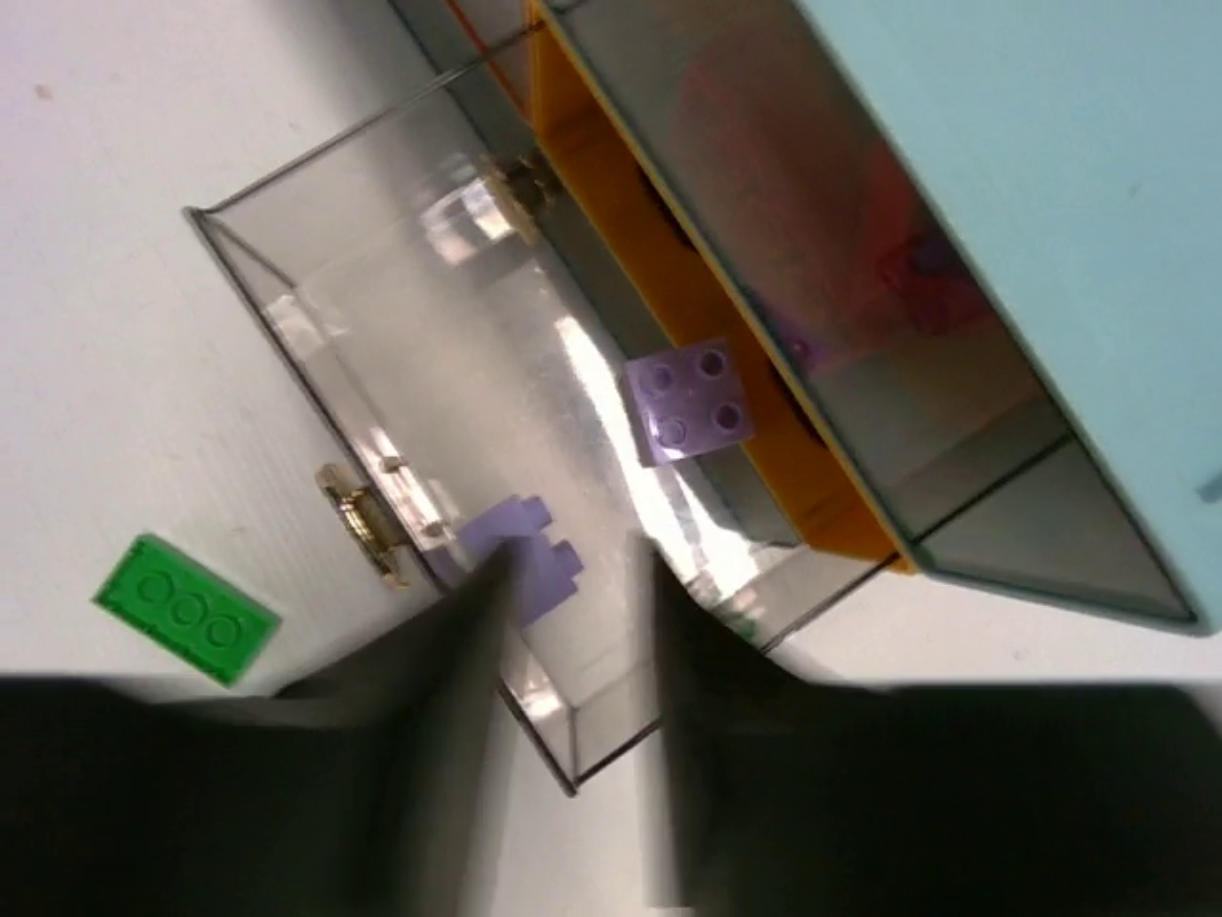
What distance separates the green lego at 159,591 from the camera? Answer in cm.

29.8 cm

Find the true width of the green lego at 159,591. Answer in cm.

3.5 cm

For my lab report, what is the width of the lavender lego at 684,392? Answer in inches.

1.3 in

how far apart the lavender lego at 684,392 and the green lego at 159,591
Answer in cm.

23.0 cm

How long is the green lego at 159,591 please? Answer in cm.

6.6 cm

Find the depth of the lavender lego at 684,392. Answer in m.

0.219 m

